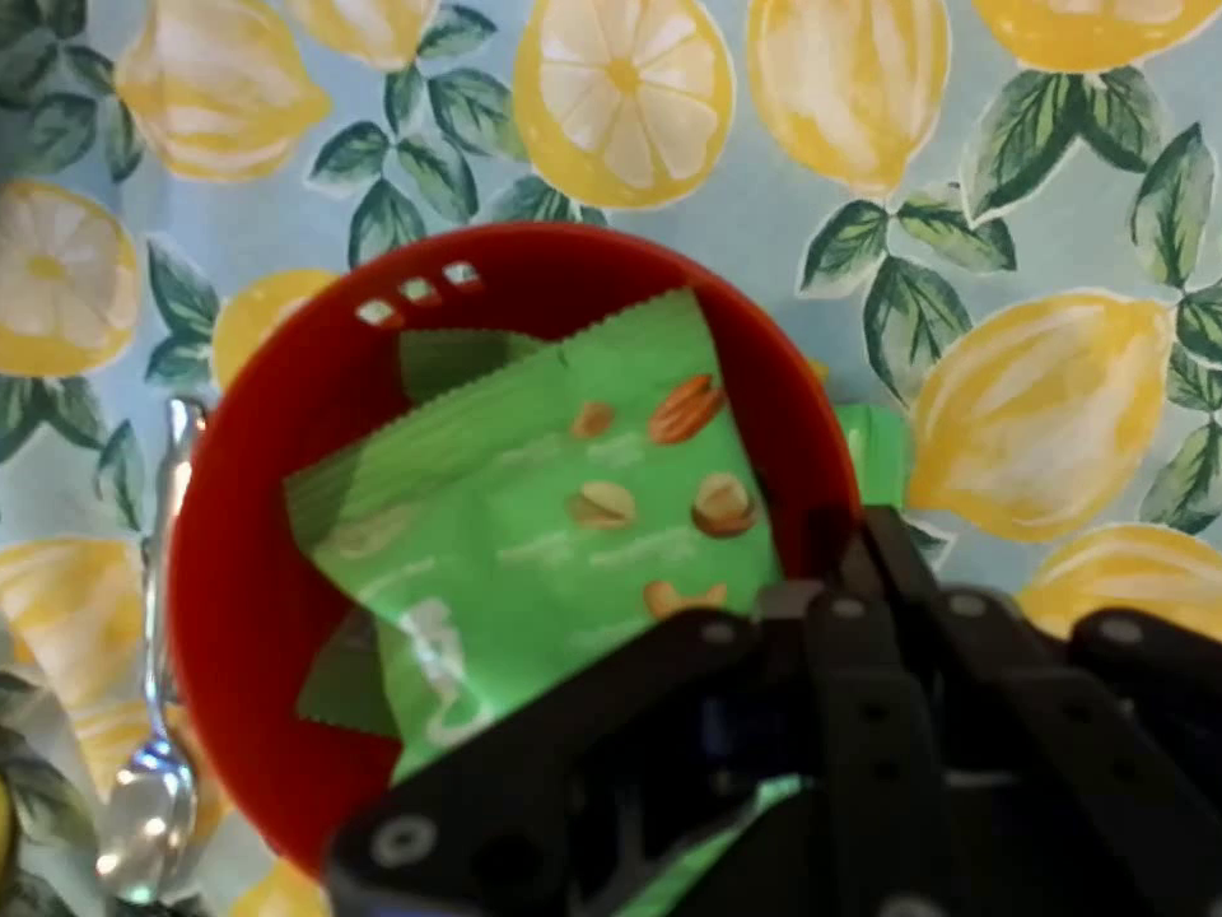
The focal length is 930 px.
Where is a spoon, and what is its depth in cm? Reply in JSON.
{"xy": [145, 836], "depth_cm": 37.1}
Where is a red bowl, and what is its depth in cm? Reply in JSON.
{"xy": [259, 609], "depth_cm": 16.5}
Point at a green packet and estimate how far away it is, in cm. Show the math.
Pixel: (541, 513)
Opposite edges: (370, 611), (736, 437)
Apparent size = √((736 - 370)² + (611 - 437)²) = 405 px
True size ≈ 6.8 cm
Depth = focal length · true size / apparent size = 930 · 6.8 / 405 = 15.6 cm
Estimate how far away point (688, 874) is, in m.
0.12
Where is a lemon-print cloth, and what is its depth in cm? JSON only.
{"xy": [1101, 220], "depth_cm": 28.1}
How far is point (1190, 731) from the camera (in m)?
0.11
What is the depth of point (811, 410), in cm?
17.1
